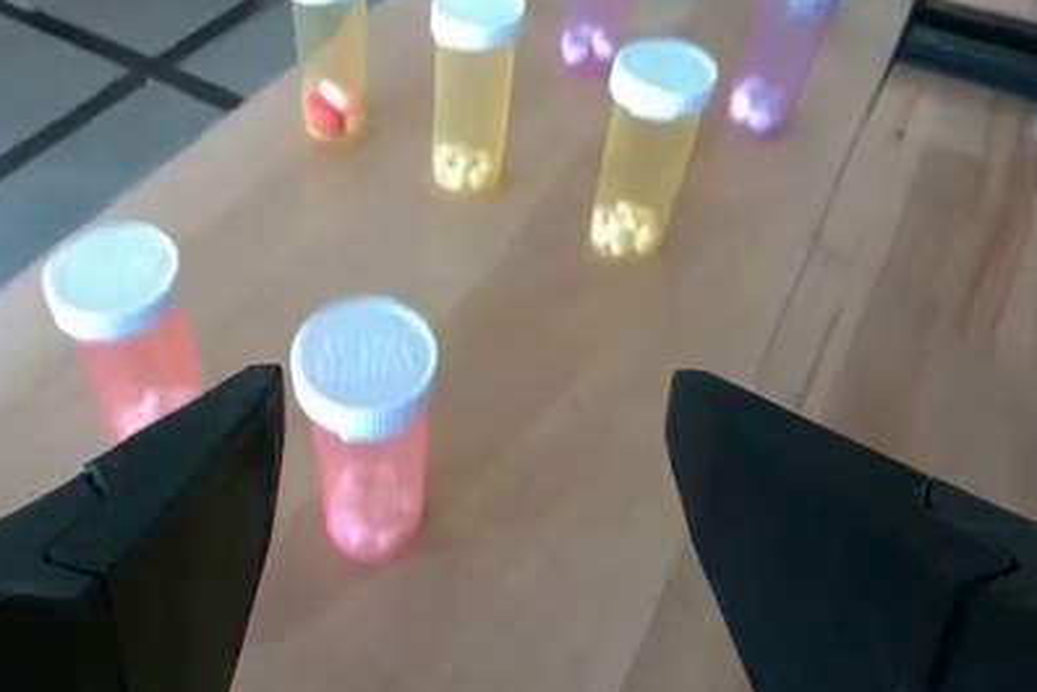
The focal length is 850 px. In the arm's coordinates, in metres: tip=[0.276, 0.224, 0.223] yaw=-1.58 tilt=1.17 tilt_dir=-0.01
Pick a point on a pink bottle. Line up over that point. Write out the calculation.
Pink bottle: pixel (366, 348)
Spot straight below the gripper: (470, 682)
Offset right in the image: about -0.018 m
Offset up in the image: about 0.034 m
Image right, in the arm's axes = (cos(yaw), sin(yaw)) = (cos(-1.58), sin(-1.58)) = (-0.009, -1.000)
Image up, in the arm's axes = (-sin(yaw), cos(yaw)) = (1.000, -0.009)
Move = offset right * image right + offset up * image up = -0.018 * (-0.009, -1.000) + 0.034 * (1.000, -0.009) = (0.034, 0.018) m
New position = tip + move = (0.276, 0.224) + (0.034, 0.018) = (0.310, 0.242) m
Distance to move = sqrt(0.034^2 + 0.018^2) = 0.038 m
Lined up before the move (within 0.02 m)? 0.038 >= 0.02, so no
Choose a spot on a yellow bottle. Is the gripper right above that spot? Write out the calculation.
Yellow bottle: pixel (662, 82)
Spot straight below the gripper: (470, 682)
Offset right in the image: about 0.054 m
Offset up in the image: about 0.124 m
Image right, in the arm's axes = (cos(yaw), sin(yaw)) = (cos(-1.58), sin(-1.58)) = (-0.009, -1.000)
Image up, in the arm's axes = (-sin(yaw), cos(yaw)) = (1.000, -0.009)
Move = offset right * image right + offset up * image up = 0.054 * (-0.009, -1.000) + 0.124 * (1.000, -0.009) = (0.124, -0.055) m
New position = tip + move = (0.276, 0.224) + (0.124, -0.055) = (0.400, 0.169) m
Distance to move = sqrt(0.124^2 + (-0.055)^2) = 0.136 m
Lined up (within 0.02 m)? 0.136 >= 0.02, so no
